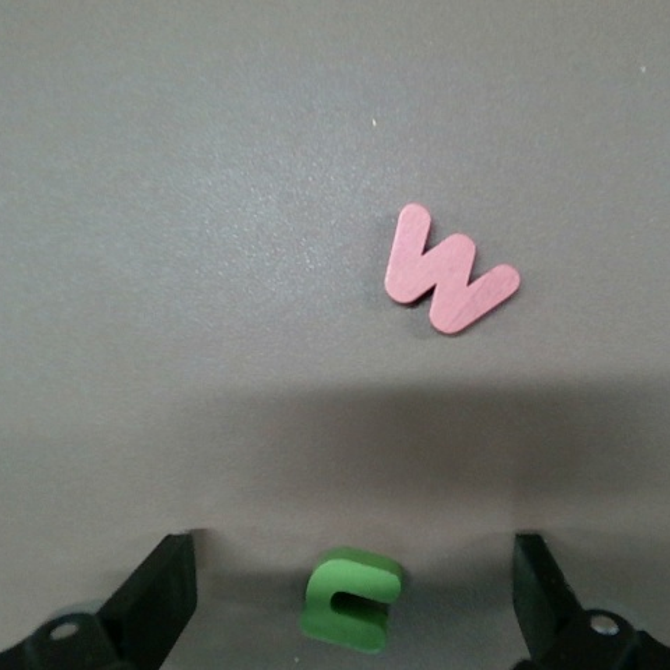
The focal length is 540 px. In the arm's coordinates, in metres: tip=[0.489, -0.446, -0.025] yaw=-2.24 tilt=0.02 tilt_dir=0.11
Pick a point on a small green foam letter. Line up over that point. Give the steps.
Small green foam letter: pixel (352, 585)
Spot straight below the gripper: (355, 545)
Offset right in the picture ~ 0.001 m
Offset up in the picture ~ -0.001 m
Picture right, in the arm's axes = (cos(yaw), sin(yaw)) = (cos(-2.24), sin(-2.24)) = (-0.620, -0.784)
Picture up, in the arm's axes = (-sin(yaw), cos(yaw)) = (0.784, -0.620)
Move = offset right * picture right + offset up * picture up = 0.001 * (-0.620, -0.784) + (-0.001) * (0.784, -0.620) = (-0.001, 0.000) m
New position = tip + move = (0.489, -0.446) + (-0.001, 0.000) = (0.488, -0.446) m
Length of the move = sqrt((-0.001)**2 + 0.000**2) = 0.001 m
Lined up before moving (within 0.02 m)? 0.001 < 0.02, so yes
